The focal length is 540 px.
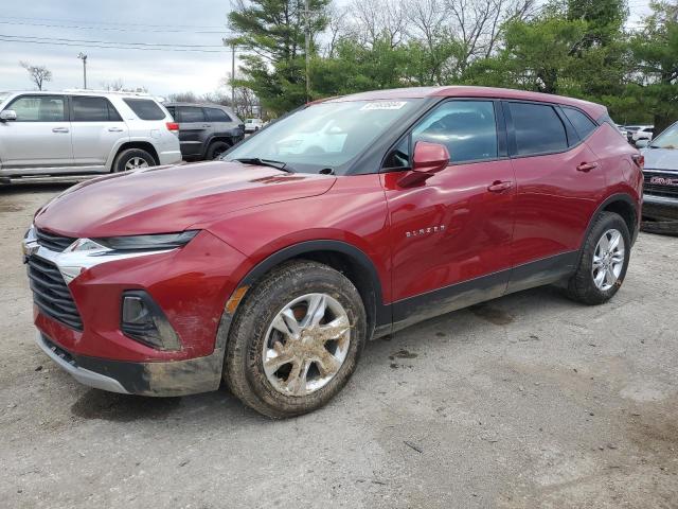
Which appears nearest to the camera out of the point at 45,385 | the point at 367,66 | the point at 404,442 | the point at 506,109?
the point at 404,442

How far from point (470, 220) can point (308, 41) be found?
28.3 meters

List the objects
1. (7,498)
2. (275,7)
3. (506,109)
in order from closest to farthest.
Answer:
1. (7,498)
2. (506,109)
3. (275,7)

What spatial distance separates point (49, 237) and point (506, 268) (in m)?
2.73

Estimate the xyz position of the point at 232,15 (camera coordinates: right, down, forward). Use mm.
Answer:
(-6178, -13862, 31312)

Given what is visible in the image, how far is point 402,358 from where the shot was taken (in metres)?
3.45

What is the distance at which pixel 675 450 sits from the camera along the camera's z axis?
2539mm

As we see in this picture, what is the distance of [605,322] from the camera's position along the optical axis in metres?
4.13

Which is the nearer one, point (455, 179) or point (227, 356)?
point (227, 356)

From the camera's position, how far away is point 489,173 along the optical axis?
134 inches

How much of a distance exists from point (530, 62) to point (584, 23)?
2.21m

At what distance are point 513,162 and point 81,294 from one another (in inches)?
107

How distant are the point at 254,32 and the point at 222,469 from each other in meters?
32.3

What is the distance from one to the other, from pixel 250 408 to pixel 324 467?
22.9 inches

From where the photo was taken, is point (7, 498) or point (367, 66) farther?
point (367, 66)

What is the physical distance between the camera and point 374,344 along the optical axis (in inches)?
144

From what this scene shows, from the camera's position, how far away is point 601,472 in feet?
7.73

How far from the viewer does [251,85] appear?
2925 cm

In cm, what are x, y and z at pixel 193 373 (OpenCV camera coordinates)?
(-65, 53, 239)

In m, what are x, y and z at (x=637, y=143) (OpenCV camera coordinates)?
(4.82, -1.79, 8.73)

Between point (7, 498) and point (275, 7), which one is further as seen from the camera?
point (275, 7)

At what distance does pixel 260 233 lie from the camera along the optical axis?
2439mm

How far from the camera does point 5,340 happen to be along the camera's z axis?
11.8 ft
